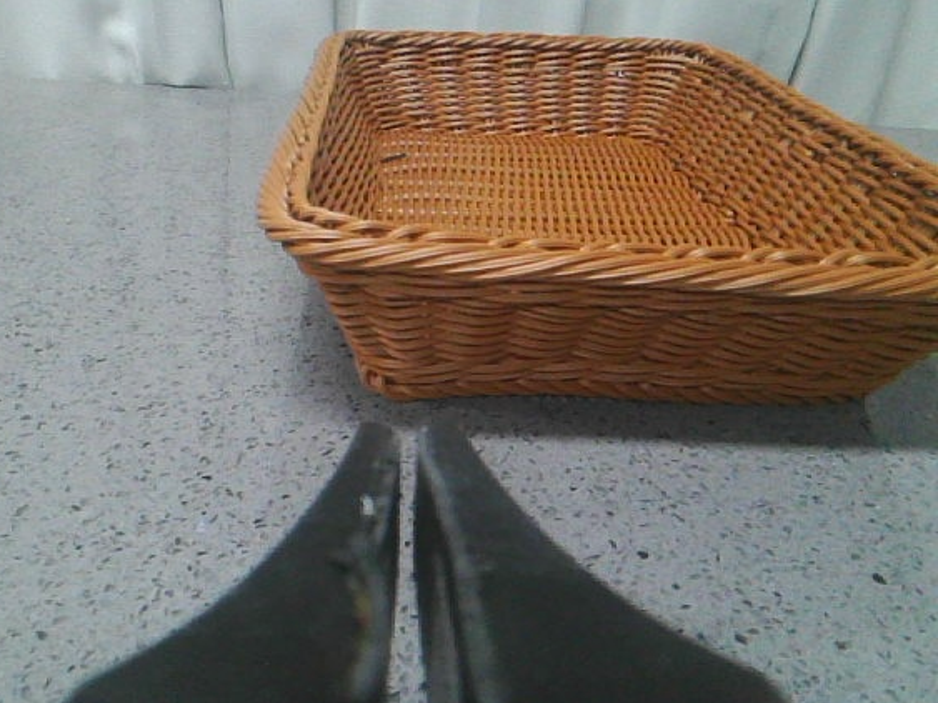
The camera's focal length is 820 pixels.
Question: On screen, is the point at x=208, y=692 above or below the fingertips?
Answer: below

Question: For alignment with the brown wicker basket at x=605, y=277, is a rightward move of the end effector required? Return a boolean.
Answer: true

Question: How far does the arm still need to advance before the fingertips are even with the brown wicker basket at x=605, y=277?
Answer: approximately 0.103m

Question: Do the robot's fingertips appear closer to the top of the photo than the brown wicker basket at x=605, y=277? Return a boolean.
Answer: false

